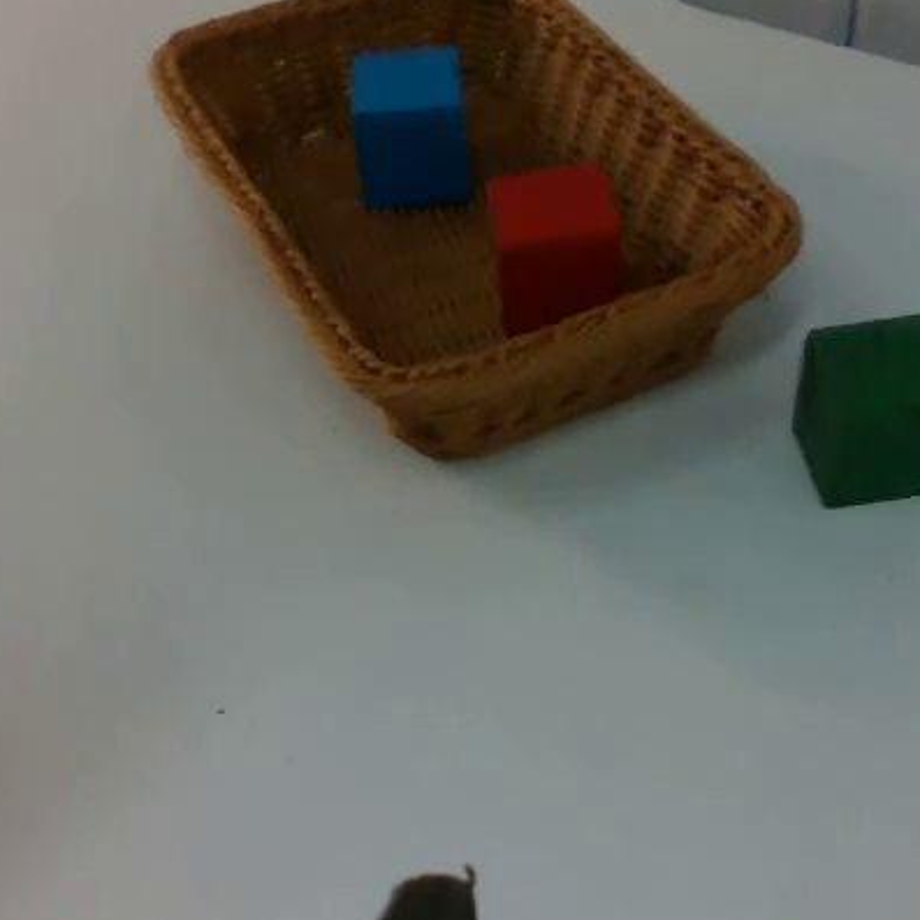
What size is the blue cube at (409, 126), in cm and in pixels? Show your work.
Real size ≈ 6.8 cm
Edges: (402, 52), (418, 207)
Size in the image = √((418 − 402)² + (207 − 52)²) = 156 px
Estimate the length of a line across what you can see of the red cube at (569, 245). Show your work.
Real size ≈ 5.0 cm
Edges: (496, 257), (620, 238)
Size in the image = √((620 − 496)² + (257 − 238)²) = 125 px
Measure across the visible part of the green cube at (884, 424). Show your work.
Real size ≈ 6.6 cm
Edges: (870, 324), (895, 498)
Size in the image = √((895 − 870)² + (498 − 324)²) = 176 px
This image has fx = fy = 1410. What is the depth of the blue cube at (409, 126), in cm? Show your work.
Distance = focal length × real size ÷ size in the image = 1410 × 6.8 ÷ 156 = 61.5 cm
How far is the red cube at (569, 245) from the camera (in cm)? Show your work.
Distance = focal length × real size ÷ size in the image = 1410 × 5.0 ÷ 125 = 56.4 cm
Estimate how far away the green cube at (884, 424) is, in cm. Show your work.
Distance = focal length × real size ÷ size in the image = 1410 × 6.6 ÷ 176 = 52.9 cm
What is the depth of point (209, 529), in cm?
54.9
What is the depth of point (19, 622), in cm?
52.2
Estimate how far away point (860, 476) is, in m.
0.53
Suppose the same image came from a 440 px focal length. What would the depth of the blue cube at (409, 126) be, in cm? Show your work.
Distance = focal length × real size ÷ size in the image = 440 × 6.8 ÷ 156 = 19.2 cm
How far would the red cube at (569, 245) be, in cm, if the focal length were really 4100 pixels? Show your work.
Distance = focal length × real size ÷ size in the image = 4100 × 5.0 ÷ 125 = 164.0 cm
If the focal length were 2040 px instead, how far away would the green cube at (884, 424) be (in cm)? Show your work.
Distance = focal length × real size ÷ size in the image = 2040 × 6.6 ÷ 176 = 76.5 cm
